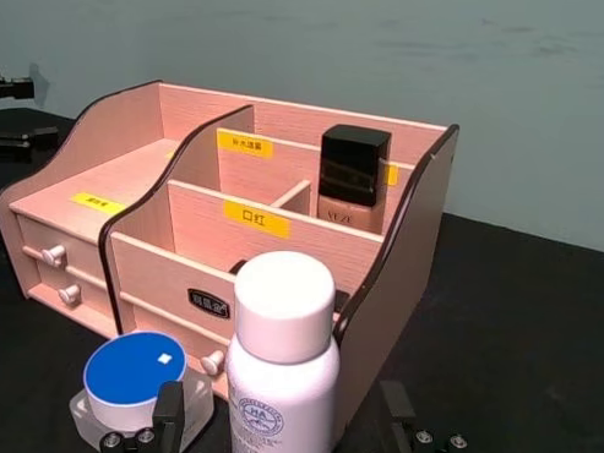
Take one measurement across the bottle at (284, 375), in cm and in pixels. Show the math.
Actual size ≈ 4.1 cm
Endpoints: (227, 375), (338, 375)
Size in the image = 338 − 227 = 111 px
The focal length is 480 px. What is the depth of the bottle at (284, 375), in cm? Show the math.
Distance from the camera = focal length × actual size ÷ size in the image = 480 × 4.1 ÷ 111 = 17.7 cm
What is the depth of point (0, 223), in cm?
35.6
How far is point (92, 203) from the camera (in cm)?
35.7
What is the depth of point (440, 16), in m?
0.444
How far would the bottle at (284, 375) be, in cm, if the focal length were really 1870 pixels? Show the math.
Distance from the camera = focal length × actual size ÷ size in the image = 1870 × 4.1 ÷ 111 = 69.1 cm
